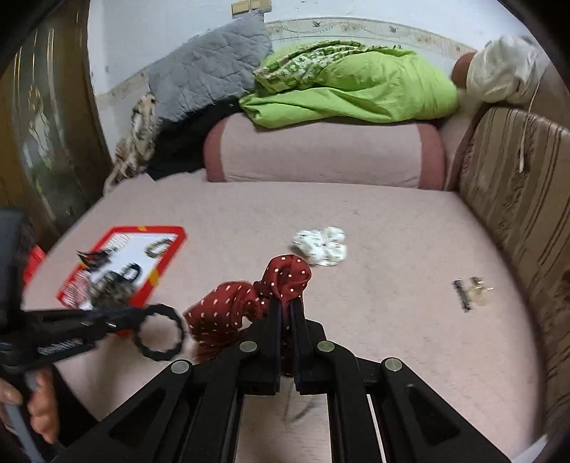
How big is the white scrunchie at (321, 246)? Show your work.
Physical size ≈ 7.4 cm
Opposite edges: (299, 250), (344, 244)
Size in the image = √((344 - 299)² + (250 - 244)²) = 45 px
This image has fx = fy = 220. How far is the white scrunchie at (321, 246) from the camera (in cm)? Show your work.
Depth = focal length · physical size / size in the image = 220 · 7.4 / 45 = 36.2 cm
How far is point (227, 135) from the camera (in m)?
0.628
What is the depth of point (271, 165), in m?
0.628
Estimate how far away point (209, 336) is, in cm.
13.1
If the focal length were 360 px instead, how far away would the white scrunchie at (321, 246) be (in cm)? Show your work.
Depth = focal length · physical size / size in the image = 360 · 7.4 / 45 = 59.2 cm
